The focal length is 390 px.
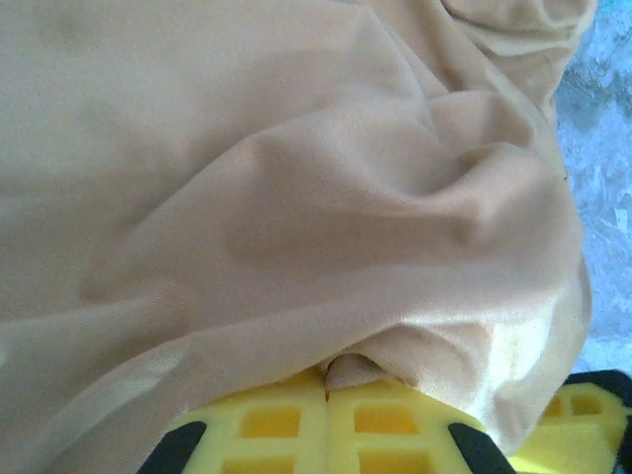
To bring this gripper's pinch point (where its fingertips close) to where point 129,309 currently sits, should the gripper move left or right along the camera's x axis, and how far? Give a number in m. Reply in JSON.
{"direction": "left", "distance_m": 0.048}

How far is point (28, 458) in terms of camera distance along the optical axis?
0.083 m

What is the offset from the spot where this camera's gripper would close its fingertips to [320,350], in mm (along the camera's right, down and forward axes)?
(-1, -15, -23)

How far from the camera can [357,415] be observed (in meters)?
0.070

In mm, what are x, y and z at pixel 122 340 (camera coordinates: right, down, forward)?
(-48, 25, 93)

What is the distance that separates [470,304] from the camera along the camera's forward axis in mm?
79

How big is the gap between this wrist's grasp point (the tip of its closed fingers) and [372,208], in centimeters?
4.3

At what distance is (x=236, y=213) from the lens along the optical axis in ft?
0.329

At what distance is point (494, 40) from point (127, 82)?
15.1 centimetres

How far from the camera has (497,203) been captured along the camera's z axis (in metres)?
0.100

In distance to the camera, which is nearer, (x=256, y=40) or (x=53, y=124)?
(x=53, y=124)

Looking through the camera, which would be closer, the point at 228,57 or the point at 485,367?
the point at 485,367

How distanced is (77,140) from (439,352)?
99 millimetres

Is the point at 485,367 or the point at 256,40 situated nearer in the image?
the point at 485,367

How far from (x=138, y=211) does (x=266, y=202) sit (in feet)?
0.115

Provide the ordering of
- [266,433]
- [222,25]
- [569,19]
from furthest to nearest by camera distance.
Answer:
[569,19] > [222,25] > [266,433]

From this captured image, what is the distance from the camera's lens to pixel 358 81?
5.31 inches

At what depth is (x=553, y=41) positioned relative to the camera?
0.582 feet

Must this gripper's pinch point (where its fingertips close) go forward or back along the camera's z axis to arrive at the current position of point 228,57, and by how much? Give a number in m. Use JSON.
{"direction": "forward", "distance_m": 0.024}

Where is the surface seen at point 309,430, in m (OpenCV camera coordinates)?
(-0.002, 0.030, 0.061)

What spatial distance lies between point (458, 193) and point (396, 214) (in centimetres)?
1.8

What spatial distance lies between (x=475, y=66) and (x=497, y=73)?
15 mm

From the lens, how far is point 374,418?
0.230 feet

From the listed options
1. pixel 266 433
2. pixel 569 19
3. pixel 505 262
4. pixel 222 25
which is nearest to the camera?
pixel 266 433

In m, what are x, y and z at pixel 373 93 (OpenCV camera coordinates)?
(0.018, -0.050, 0.133)

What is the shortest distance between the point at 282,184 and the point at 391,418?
0.059 m

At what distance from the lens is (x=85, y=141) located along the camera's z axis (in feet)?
0.319
